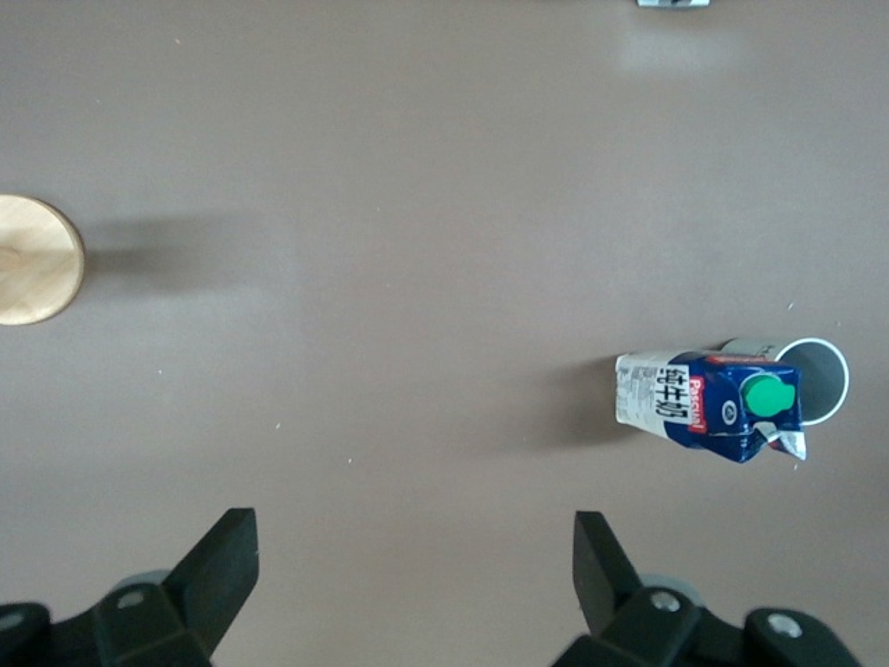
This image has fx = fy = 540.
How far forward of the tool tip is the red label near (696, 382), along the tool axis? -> ~0.282 m
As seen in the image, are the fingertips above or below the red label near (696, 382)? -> below
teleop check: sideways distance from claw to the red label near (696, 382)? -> right 0.215 m
